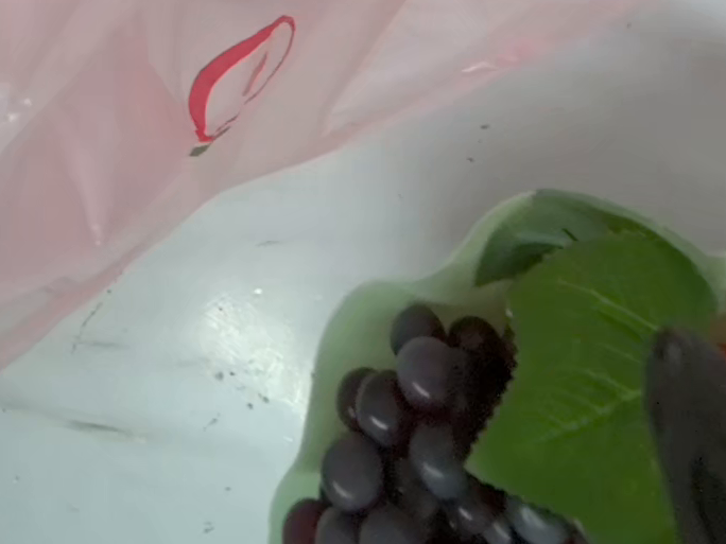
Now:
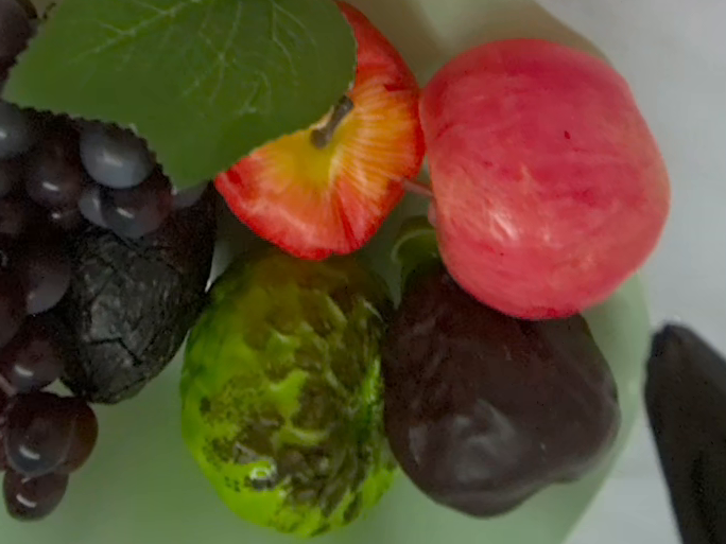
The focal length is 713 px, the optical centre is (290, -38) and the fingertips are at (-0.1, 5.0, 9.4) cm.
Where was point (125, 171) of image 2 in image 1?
[547, 534]
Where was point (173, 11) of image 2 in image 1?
[608, 409]
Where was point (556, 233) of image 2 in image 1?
out of view
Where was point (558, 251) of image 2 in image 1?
out of view
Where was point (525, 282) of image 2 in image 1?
out of view
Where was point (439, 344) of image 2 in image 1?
out of view
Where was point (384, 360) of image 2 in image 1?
out of view
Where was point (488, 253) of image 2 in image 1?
out of view
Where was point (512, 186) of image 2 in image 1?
out of view
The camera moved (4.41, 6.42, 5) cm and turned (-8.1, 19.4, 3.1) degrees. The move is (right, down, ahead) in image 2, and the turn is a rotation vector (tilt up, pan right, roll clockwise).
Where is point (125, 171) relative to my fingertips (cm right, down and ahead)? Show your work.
Match in image 1: (547, 534)
Lens distortion: small
With the camera's turn undone = (547, 534) rotated by (8.1, -19.4, -3.1) degrees = (307, 350)
Parallax in x = 307 − 125 = 182 px
Pixels from centre = 307 − 290 = 17 px
Depth = (focal length × move right − pixels from centre × move ahead) ÷ parallax = (713 × 4.41 − 17 × 5) ÷ 182 = (3144.33 − 85) ÷ 182 = 3059.33 ÷ 182 = 16.8 cm
Right of the camera ≈ -3.9 cm
Down from the camera ≈ 4.6 cm
Offset = (right, down, depth) − fingertips = (-3.9, 4.6, 16.8) − (-0.1, 5.0, 9.4) = (-3.8, -0.4, 7.4) cm
Would the fingertips close on that exact spot? no
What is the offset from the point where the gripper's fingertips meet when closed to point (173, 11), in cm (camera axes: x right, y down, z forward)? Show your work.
Match in image 1: (608, 409)
Lens distortion: small, but non-square pixels can throw off triangulation
Depth by eye ≈ 15.7 cm
Right of the camera = (x − centre x) × depth ÷ focal length = (173 − 290) × 15.7 ÷ 713 = -2.6 cm
Down from the camera = (y − centre y) × depth ÷ focal length = (11 − (-38)) × 15.7 ÷ 713 = 1.1 cm
Offset = (right, down, depth) − fingertips = (-2.6, 1.1, 15.7) − (-0.1, 5.0, 9.4) = (-2.5, -3.9, 6.3) cm
Would the fingertips close on that exact spot? no
